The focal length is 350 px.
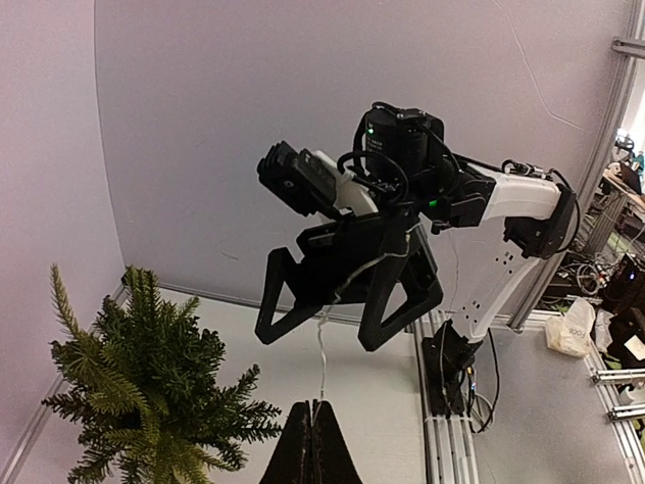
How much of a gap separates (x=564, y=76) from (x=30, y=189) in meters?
0.990

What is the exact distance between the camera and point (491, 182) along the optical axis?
33.5 cm

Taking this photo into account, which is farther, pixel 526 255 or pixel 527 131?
pixel 527 131

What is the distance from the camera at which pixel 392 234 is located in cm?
22.0

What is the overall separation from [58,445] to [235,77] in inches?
29.35

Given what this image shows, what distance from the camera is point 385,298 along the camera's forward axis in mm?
201

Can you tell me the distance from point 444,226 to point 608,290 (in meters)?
2.764

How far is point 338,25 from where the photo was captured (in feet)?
1.646

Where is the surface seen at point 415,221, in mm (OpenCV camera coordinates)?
(60, -13, 219)

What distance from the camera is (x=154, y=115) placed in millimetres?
605

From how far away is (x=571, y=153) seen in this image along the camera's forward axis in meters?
0.575

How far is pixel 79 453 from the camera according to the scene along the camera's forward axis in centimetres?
42.4

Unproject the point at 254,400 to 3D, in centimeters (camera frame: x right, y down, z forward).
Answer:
(-12.6, 29.9, 60.1)

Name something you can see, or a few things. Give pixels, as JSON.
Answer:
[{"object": "thin wire", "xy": [323, 366]}]

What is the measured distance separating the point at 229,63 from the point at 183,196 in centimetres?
29.9

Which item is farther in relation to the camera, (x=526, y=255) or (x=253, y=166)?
(x=253, y=166)

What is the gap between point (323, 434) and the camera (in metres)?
0.075
